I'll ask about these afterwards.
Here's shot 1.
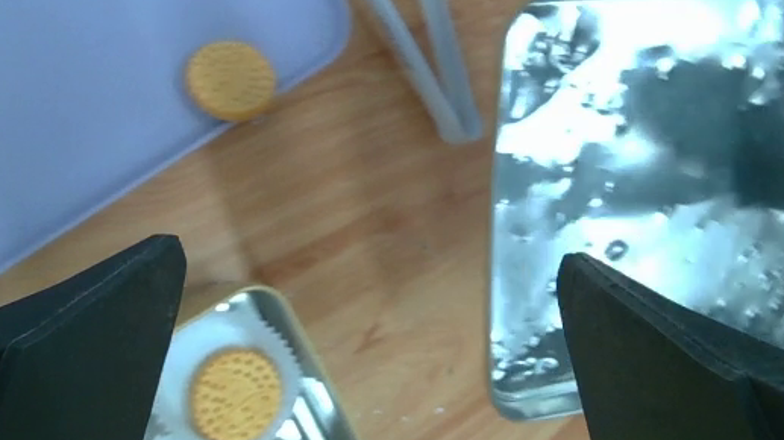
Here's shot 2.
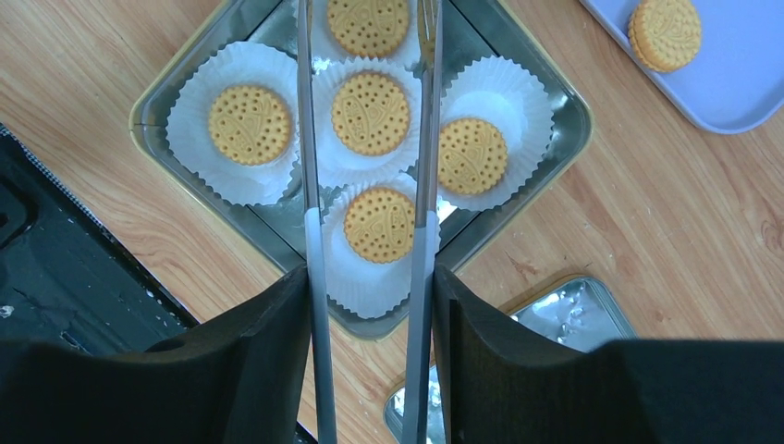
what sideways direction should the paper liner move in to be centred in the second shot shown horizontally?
right
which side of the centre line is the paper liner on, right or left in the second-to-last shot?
left
